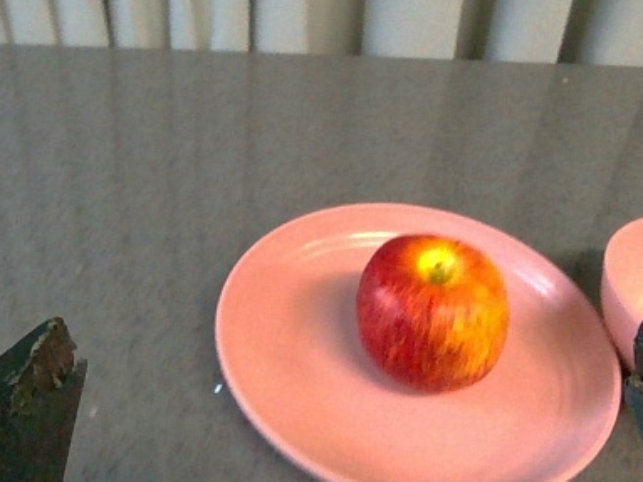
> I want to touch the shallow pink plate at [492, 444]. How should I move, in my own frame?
Right: 8.6 centimetres, down: 18.2 centimetres, forward: 12.5 centimetres
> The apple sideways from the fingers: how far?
Right: 5.6 centimetres
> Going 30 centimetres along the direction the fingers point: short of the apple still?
No
